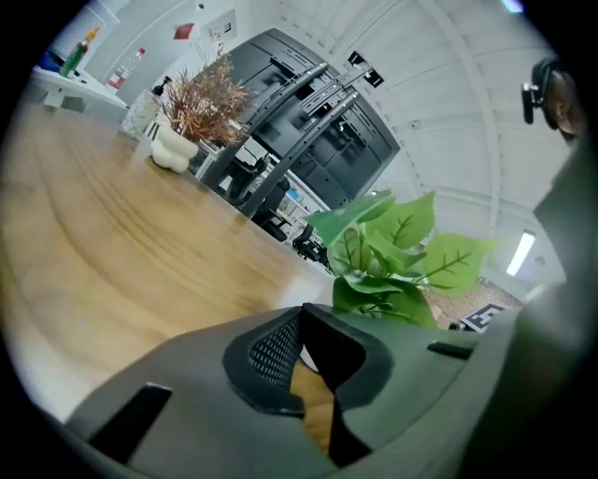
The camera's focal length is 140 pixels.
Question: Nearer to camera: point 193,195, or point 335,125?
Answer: point 193,195

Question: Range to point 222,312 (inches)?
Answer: ~4.4 inches

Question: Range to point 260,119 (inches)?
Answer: ~18.1 inches

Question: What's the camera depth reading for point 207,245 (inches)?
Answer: ~6.9 inches

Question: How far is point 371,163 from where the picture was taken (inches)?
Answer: ~29.2 inches

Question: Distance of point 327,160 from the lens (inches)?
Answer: ~26.7 inches

